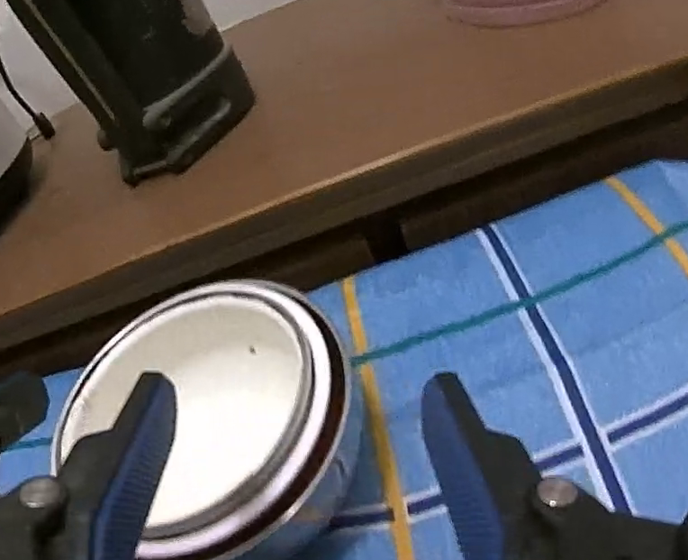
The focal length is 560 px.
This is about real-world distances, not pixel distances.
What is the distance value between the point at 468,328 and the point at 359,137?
0.128 meters

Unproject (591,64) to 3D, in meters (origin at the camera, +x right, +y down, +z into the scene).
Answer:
(0.148, -0.123, 0.284)

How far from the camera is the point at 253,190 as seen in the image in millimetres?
304

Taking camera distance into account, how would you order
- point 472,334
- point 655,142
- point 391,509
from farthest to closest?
1. point 655,142
2. point 472,334
3. point 391,509

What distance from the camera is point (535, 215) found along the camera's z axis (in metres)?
0.284

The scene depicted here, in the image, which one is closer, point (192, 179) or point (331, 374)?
point (331, 374)

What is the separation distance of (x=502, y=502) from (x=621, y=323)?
0.170m

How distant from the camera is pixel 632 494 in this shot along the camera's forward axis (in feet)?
0.567

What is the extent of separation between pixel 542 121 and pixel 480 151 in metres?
0.039

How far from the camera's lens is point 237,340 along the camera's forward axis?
0.737 feet

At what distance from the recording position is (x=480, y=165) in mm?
287

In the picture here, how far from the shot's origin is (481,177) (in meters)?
0.299

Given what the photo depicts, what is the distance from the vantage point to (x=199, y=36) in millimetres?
336

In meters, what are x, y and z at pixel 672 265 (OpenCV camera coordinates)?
(0.154, -0.004, 0.226)

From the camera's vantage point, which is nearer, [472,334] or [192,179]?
[472,334]

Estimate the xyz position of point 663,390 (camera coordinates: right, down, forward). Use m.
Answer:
(0.129, 0.046, 0.193)

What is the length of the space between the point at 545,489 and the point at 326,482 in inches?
3.84

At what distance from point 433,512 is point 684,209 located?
0.637 ft

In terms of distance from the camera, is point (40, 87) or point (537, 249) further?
point (40, 87)

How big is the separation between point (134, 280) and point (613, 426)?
0.260 metres

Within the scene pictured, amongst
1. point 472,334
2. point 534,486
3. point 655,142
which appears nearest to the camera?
point 534,486

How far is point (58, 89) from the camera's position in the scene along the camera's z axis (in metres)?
0.596

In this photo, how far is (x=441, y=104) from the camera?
0.996 feet
